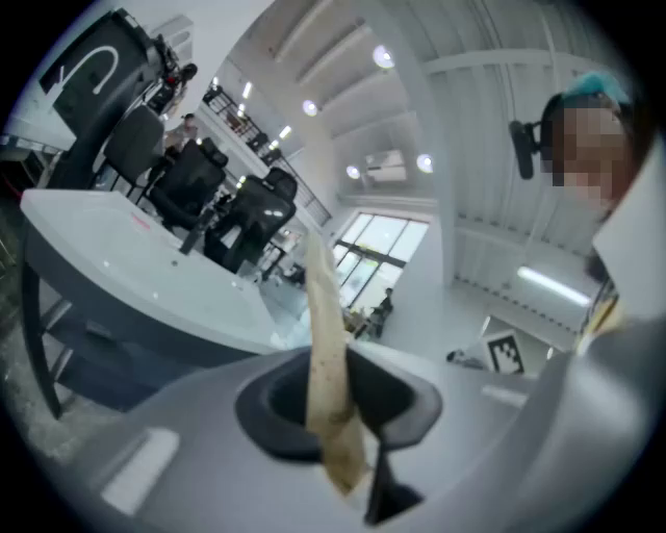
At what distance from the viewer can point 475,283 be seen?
2.80 metres

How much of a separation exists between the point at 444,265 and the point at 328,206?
5.63 metres

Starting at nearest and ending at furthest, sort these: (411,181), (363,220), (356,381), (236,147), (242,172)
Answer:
(356,381)
(236,147)
(242,172)
(411,181)
(363,220)

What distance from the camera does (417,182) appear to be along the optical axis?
4.78 m

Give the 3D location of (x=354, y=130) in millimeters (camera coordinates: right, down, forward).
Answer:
(670, -4704, 4406)

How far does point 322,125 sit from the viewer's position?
187.17 inches

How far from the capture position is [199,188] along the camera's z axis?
1.04 meters

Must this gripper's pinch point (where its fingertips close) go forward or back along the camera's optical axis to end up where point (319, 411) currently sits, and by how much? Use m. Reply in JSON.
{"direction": "back", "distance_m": 0.038}

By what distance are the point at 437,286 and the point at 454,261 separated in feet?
3.26

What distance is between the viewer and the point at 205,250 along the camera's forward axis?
906mm

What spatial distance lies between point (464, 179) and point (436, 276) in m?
2.56

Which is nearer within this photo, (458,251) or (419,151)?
(458,251)

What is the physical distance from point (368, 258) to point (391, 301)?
1.87m

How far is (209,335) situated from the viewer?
244mm

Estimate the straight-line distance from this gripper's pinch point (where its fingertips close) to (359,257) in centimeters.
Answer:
529.9

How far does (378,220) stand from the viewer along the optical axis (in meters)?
5.80

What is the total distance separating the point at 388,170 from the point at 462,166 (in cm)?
405.2

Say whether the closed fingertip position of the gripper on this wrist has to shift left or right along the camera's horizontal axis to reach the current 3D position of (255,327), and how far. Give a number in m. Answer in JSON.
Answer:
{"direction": "left", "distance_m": 0.224}

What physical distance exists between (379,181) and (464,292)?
4.97 metres

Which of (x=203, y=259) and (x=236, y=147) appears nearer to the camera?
(x=203, y=259)

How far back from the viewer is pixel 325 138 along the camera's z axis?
5130 millimetres

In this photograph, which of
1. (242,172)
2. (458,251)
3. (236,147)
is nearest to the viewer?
(458,251)

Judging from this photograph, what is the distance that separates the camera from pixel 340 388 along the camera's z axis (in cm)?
8.3

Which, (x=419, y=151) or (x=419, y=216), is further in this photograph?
(x=419, y=216)

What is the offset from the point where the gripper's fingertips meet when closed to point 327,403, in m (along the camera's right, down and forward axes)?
(-0.013, 0.028, -0.034)

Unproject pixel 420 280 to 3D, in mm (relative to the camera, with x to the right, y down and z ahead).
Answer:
(2112, 350, 3564)

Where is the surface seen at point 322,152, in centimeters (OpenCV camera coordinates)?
(-51.4, -456.0, 545.4)
